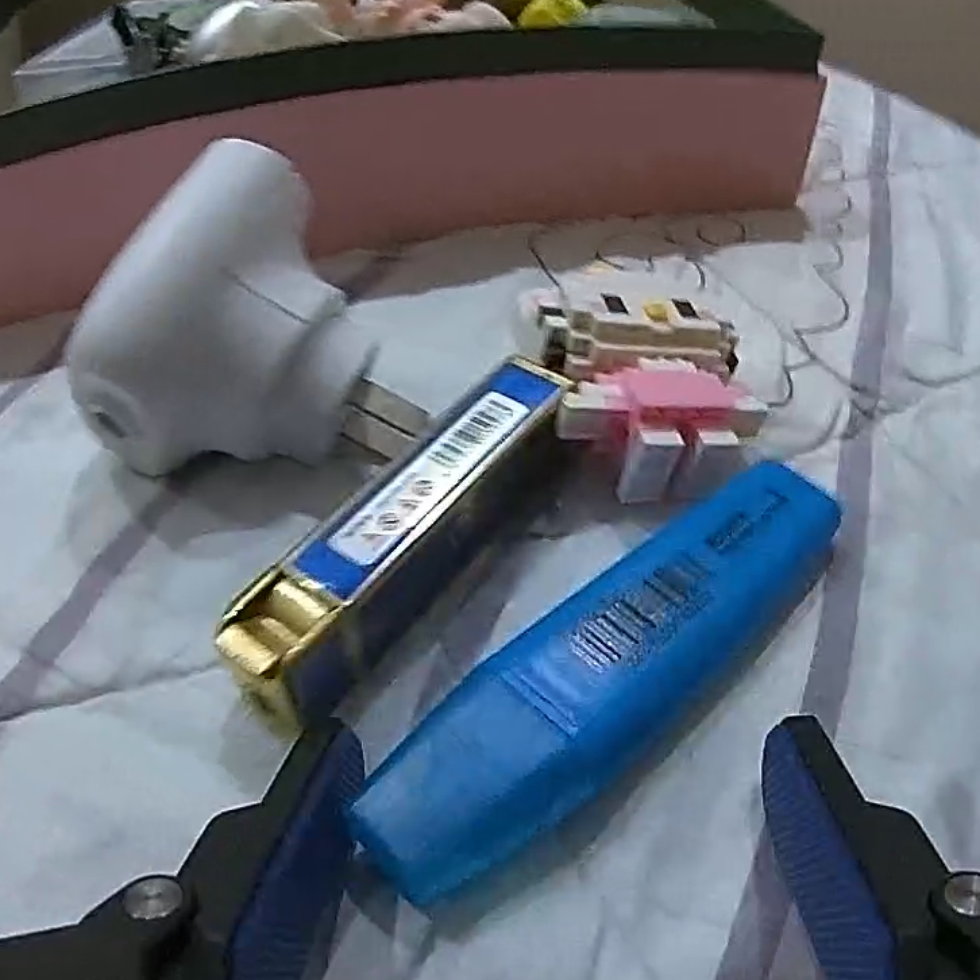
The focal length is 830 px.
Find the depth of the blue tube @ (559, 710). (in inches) 4.3 in
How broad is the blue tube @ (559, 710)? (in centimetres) 2.4 cm
